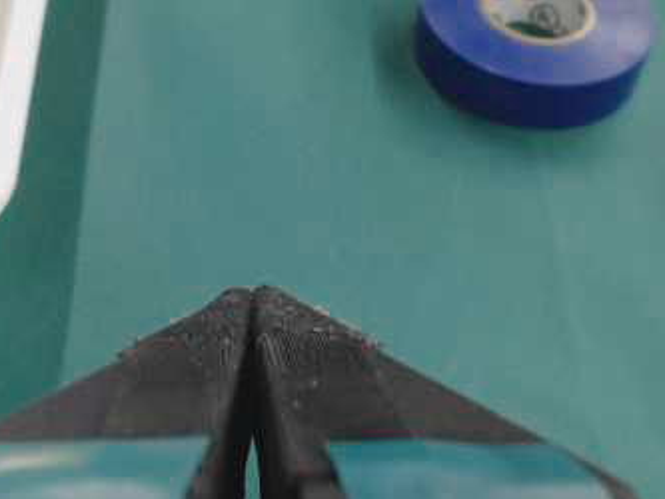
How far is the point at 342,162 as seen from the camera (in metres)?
0.338

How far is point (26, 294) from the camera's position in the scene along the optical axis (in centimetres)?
29.4

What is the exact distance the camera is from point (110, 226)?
312 mm

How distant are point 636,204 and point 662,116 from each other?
0.039 m

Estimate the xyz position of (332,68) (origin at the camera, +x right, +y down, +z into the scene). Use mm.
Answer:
(0, -52, 366)

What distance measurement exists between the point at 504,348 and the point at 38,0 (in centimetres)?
14.1

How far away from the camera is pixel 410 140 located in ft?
1.139

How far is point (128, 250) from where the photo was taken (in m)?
0.307

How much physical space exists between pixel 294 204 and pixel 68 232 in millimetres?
58

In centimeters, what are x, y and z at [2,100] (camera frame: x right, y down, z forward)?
(-7.5, -3.4, 28.5)

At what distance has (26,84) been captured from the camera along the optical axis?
29.1cm

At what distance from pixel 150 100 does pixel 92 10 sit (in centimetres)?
4.5

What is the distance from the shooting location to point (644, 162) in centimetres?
35.2

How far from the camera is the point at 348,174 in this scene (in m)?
0.335

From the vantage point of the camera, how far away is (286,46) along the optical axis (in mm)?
371

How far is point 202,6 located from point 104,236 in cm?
10.0

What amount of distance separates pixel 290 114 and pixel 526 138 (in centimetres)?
6.4

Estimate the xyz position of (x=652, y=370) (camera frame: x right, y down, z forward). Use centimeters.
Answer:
(7.3, 2.8, 30.0)
